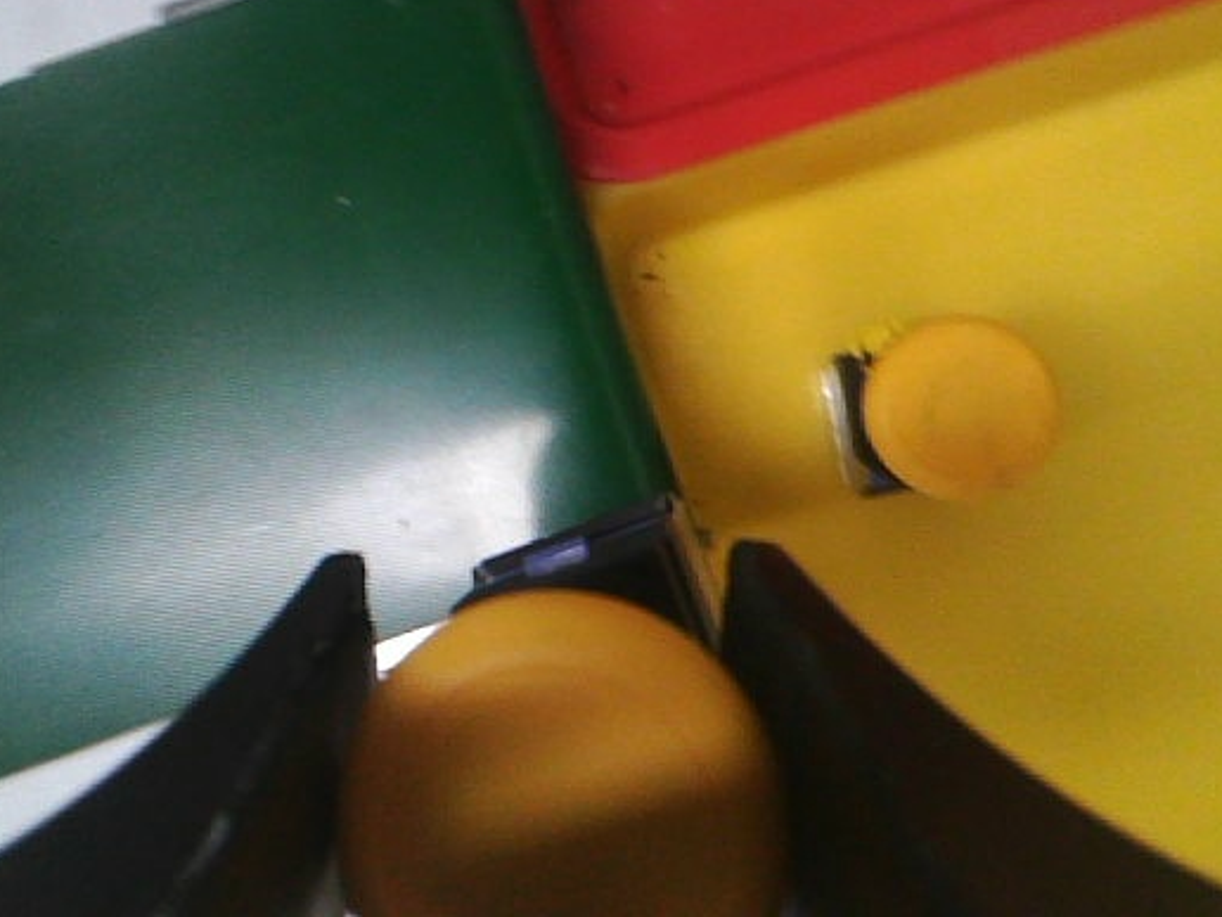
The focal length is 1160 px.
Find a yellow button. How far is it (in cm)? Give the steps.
Location: (960, 401)
Endpoints: (865, 408), (1057, 408)
Apparent size = 1057 − 865 = 192 px
Real size ≈ 3.7 cm
Depth = focal length × real size / apparent size = 1160 × 3.7 / 192 = 22.4 cm
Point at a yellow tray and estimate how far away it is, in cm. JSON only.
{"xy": [1102, 195], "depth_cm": 31.2}
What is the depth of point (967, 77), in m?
0.290
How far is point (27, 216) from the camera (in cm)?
26.3
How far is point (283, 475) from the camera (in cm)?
25.1
